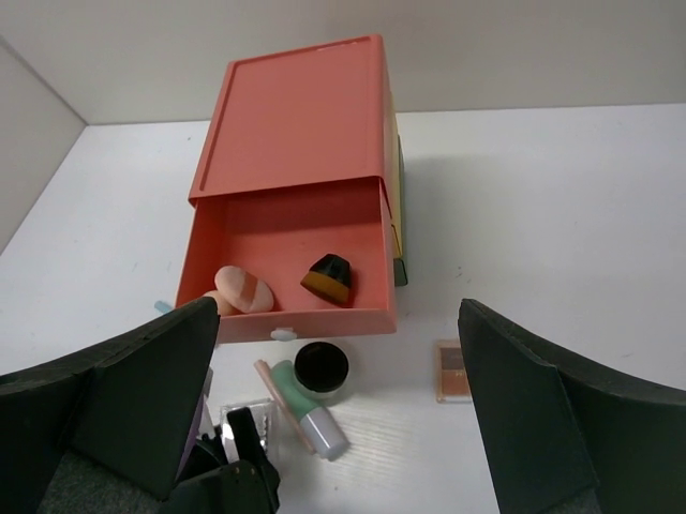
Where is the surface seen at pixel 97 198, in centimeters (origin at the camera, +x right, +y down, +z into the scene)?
(-47.1, -10.2, 76.9)

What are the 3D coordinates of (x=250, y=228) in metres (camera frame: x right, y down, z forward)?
(-0.107, -0.027, 0.441)

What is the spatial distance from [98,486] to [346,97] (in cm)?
38.9

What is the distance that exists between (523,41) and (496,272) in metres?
0.31

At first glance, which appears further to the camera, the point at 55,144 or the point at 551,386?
the point at 55,144

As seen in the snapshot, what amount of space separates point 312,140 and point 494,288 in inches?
11.12

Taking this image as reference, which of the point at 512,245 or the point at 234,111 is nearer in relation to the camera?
the point at 234,111

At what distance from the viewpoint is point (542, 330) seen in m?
0.47

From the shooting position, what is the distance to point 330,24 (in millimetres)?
582

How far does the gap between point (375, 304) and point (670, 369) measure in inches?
12.51

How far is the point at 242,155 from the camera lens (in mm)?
407

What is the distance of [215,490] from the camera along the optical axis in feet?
0.83

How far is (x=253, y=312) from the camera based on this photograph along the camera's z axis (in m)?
0.37

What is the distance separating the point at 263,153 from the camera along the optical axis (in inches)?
15.78

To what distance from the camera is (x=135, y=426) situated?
94mm

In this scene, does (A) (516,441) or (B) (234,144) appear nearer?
(A) (516,441)

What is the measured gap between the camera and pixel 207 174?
1.330ft

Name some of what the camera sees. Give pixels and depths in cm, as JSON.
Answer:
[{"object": "round black pot", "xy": [321, 367], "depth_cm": 47.3}, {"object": "open coral drawer", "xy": [289, 229], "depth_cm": 43.0}]
